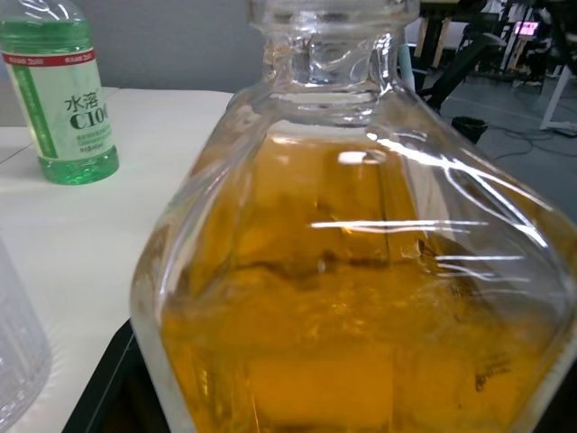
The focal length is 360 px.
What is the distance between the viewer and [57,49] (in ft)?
0.835

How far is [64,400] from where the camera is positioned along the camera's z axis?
14.8cm

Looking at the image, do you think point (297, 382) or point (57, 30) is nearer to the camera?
point (297, 382)

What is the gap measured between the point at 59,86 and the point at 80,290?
16.2 cm

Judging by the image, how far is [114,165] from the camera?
32.3 cm

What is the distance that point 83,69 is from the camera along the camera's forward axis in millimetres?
273

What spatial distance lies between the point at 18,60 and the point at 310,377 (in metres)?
0.303

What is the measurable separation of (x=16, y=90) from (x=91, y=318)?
19.7cm

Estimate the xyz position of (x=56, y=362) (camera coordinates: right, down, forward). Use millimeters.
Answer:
(-106, 68, 162)

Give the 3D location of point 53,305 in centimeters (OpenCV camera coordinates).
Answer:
(-12.5, 4.8, 19.0)

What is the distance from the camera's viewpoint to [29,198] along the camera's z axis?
0.923 feet

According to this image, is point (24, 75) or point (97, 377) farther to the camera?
point (24, 75)

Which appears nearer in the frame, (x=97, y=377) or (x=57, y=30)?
(x=97, y=377)

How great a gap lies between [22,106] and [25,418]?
0.755 feet

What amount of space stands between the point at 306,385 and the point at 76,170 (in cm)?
29.8

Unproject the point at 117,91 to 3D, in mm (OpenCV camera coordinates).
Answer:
(-264, -194, 553)

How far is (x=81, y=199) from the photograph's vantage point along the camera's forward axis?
285mm

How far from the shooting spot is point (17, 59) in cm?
25.1

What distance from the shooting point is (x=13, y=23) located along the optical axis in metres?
0.240

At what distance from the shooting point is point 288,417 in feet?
0.210
